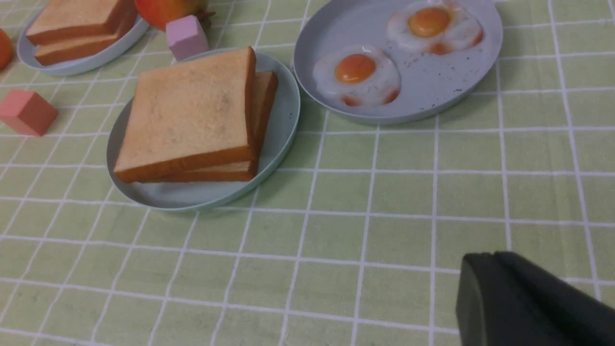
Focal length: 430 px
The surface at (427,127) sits 36.1 cm from the camera.
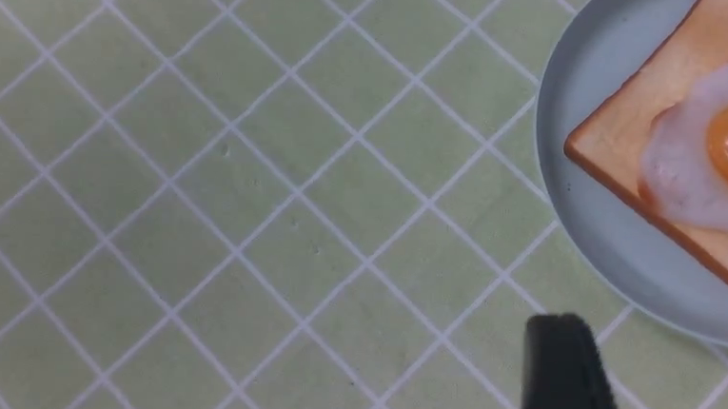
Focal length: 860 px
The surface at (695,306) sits 37.3 cm from the camera.
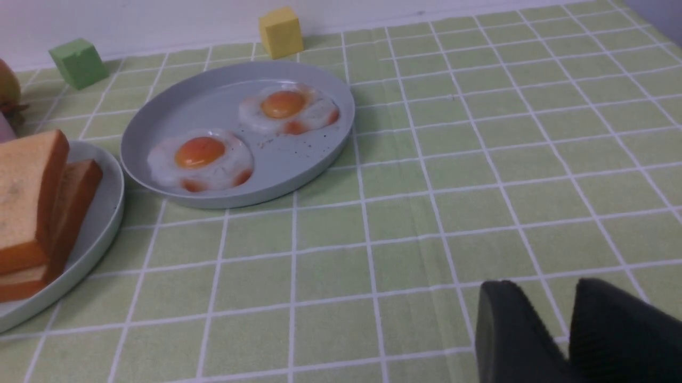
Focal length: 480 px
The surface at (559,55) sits 45.3 cm from the camera.
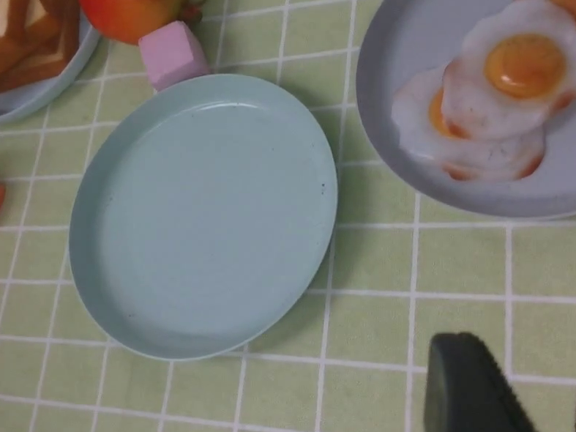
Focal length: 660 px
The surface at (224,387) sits 38.6 cm from the camera.
